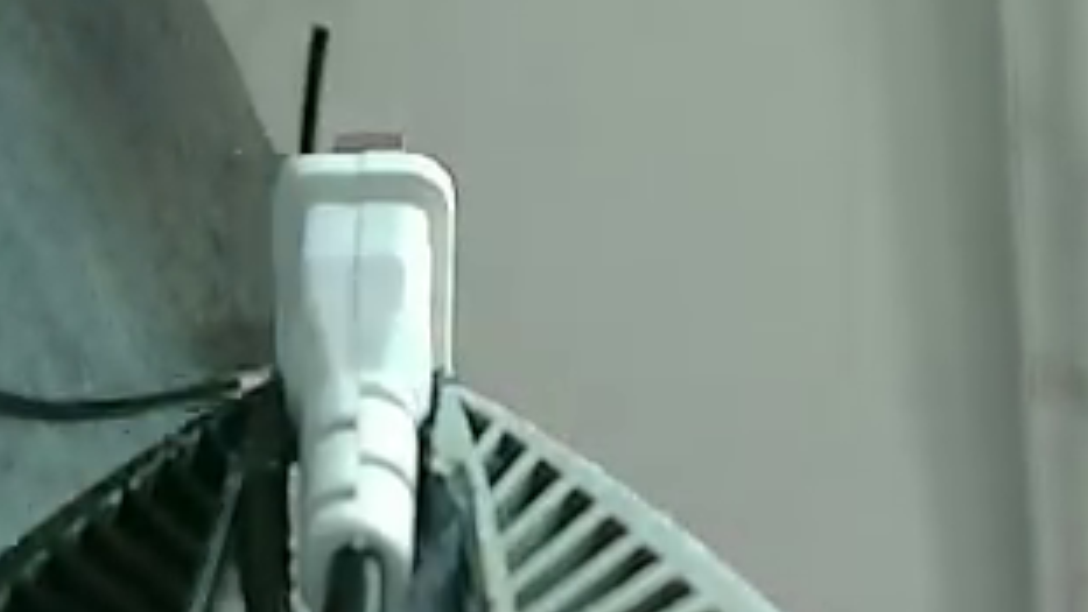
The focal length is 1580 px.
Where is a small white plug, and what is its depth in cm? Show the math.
Position in the image: (365, 225)
Opposite edges: (281, 374), (442, 374)
Size in the image = 442 - 281 = 161 px
Actual size ≈ 1.3 cm
Distance = focal length × actual size / size in the image = 1580 × 1.3 / 161 = 12.8 cm
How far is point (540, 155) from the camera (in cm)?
53.0
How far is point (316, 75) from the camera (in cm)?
51.4
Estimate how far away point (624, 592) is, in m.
0.104
